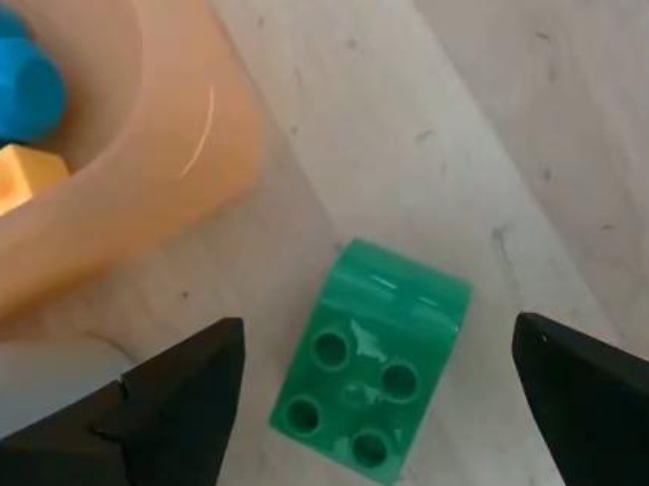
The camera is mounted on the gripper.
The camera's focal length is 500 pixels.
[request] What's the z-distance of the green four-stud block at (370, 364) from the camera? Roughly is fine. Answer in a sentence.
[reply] Its depth is about 4 in.
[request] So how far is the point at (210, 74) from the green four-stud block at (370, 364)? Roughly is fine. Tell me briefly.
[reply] Straight line: 3 in.
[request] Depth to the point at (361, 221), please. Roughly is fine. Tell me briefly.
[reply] 5 in, roughly.
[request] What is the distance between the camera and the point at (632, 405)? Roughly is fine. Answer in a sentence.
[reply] The point at (632, 405) sits about 3 in away.
